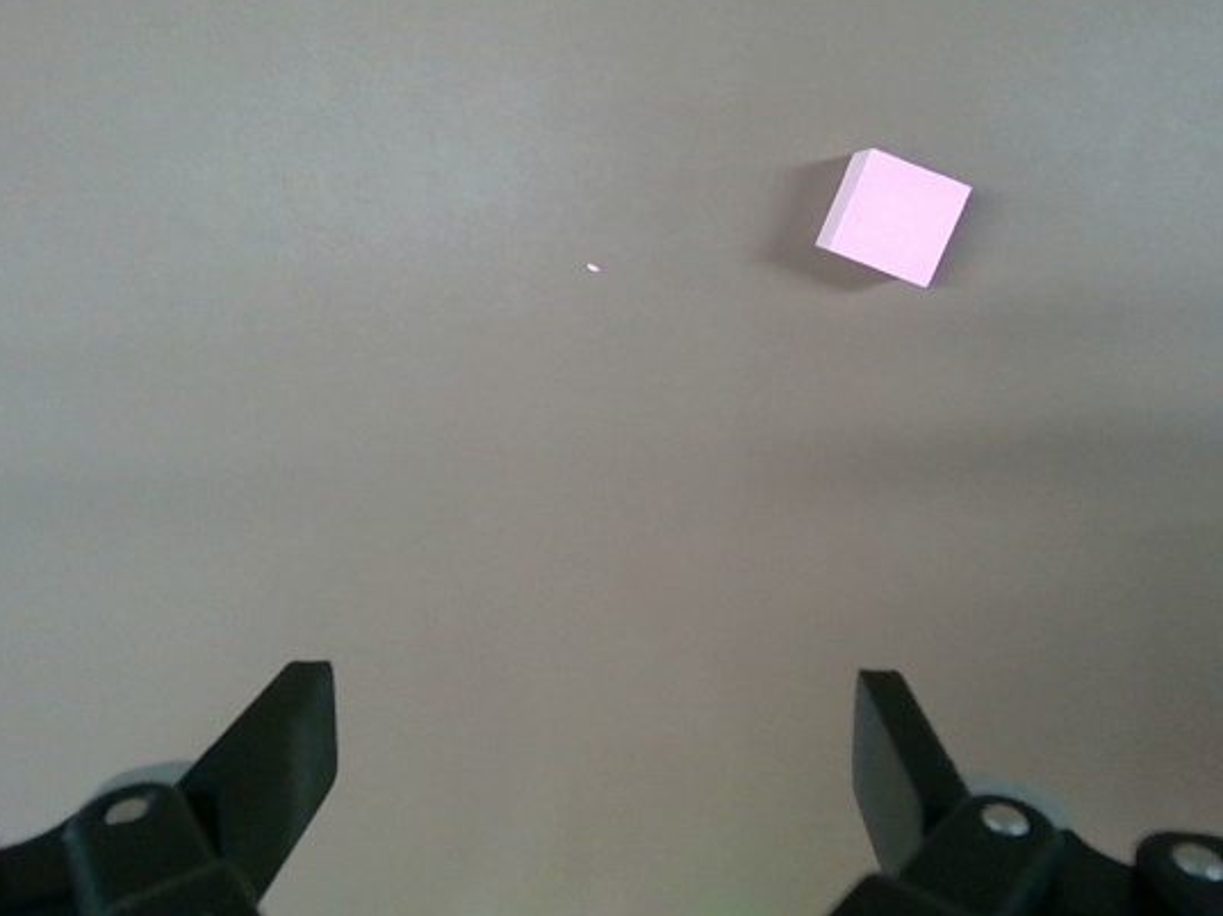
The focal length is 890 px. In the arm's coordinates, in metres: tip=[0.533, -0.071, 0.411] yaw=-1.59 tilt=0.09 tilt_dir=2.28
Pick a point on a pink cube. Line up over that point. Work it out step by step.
Pink cube: at (893, 217)
Going straight down, the gripper lands at: (677, 383)
Error right in the picture ≈ 0.123 m
Error up in the picture ≈ 0.101 m
Picture right, in the arm's axes = (cos(yaw), sin(yaw)) = (cos(-1.59), sin(-1.59)) = (-0.019, -1.000)
Picture up, in the arm's axes = (-sin(yaw), cos(yaw)) = (1.000, -0.019)
Move = error right · picture right + error up · picture up = 0.123 · (-0.019, -1.000) + 0.101 · (1.000, -0.019) = (0.099, -0.125) m
New position = tip + move = (0.533, -0.071) + (0.099, -0.125) = (0.632, -0.196) m
Distance to move = √(0.099² + (-0.125)²) = 0.159 m
Lined up to begin with (within 0.02 m)? 0.159 ≥ 0.02, so no
